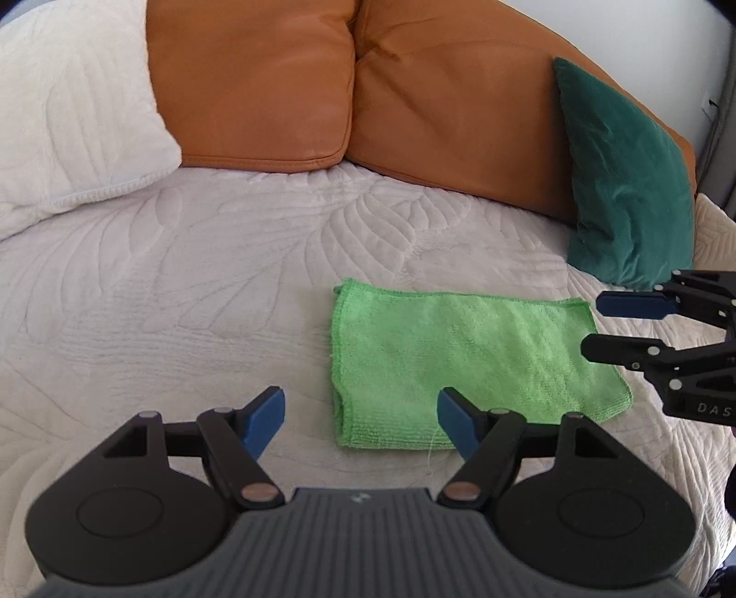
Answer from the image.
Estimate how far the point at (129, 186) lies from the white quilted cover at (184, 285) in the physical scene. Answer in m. 0.133
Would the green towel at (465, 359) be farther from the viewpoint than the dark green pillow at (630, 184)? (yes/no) No
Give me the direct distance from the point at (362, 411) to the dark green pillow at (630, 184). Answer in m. 0.472
